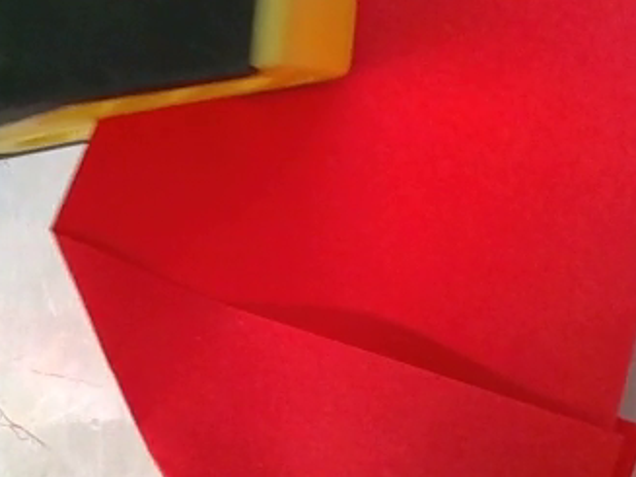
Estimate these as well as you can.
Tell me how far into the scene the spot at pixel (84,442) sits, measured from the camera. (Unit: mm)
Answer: Somewhere near 177 mm.
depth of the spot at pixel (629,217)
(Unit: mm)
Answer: 118 mm, roughly.
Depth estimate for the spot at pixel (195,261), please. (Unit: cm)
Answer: Around 15.7 cm.
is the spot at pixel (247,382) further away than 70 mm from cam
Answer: yes
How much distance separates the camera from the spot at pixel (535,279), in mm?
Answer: Somewhere near 122 mm.
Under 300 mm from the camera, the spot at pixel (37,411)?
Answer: yes
